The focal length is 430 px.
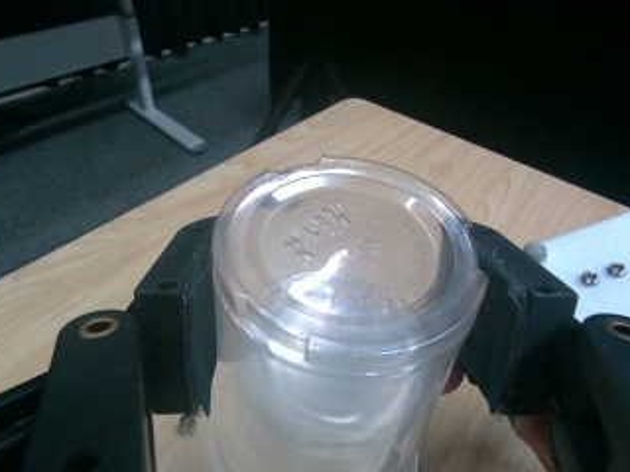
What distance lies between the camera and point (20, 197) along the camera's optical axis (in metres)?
1.295

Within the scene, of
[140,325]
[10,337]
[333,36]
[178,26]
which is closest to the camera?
[140,325]

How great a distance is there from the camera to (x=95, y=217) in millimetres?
1247

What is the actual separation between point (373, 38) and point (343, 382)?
50.22 inches

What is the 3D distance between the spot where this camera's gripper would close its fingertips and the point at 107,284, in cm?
29.4

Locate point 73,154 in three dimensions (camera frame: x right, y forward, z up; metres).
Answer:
(-0.861, 1.480, 0.292)

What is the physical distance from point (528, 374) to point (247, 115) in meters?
1.796

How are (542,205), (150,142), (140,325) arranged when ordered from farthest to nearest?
1. (150,142)
2. (542,205)
3. (140,325)

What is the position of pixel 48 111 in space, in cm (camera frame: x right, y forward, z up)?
(-107.7, 166.8, 50.5)

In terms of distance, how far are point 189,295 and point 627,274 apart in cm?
11.4

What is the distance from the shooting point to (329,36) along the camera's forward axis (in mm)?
1315

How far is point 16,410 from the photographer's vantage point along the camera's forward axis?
0.200 feet

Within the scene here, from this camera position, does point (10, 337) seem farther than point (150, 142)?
No

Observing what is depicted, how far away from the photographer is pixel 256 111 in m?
1.789

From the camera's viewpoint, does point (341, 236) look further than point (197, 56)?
No

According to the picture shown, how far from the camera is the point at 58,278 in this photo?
1.134 feet

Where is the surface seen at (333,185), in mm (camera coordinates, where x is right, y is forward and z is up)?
(4, 99, 12)

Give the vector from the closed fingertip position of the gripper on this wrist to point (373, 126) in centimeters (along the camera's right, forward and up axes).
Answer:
(7.1, 45.2, 15.1)

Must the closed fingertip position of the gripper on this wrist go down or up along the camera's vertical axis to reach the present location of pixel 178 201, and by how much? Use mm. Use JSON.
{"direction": "up", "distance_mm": 43}

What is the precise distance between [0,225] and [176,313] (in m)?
1.440

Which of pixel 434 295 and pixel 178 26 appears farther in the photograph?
pixel 178 26

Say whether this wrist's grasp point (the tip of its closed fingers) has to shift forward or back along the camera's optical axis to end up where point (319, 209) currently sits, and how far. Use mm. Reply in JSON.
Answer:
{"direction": "back", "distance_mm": 20}

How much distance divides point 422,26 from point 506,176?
0.716 m

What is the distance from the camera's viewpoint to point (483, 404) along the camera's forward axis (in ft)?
0.963

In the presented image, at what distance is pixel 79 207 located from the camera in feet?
4.186

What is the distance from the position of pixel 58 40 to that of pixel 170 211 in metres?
1.324

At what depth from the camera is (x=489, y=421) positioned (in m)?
0.285
